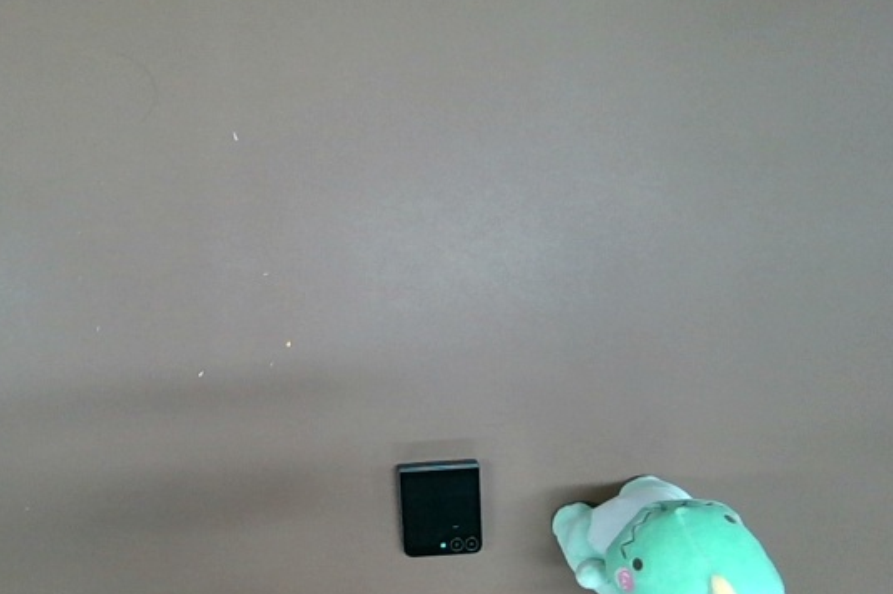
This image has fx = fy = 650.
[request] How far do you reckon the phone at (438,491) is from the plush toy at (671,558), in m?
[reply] roughly 0.206 metres
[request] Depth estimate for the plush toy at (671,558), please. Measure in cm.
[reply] roughly 41.0 centimetres
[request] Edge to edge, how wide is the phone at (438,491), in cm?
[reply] roughly 6.9 centimetres
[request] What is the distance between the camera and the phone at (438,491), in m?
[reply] roughly 0.567 metres
